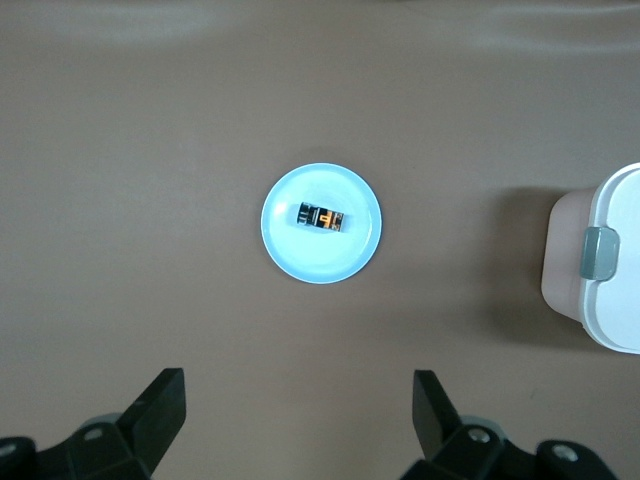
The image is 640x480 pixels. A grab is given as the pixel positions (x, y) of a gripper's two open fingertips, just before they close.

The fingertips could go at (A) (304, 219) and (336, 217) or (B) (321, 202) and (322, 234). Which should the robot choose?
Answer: B

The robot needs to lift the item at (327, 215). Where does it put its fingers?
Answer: [[316, 233], [324, 202]]

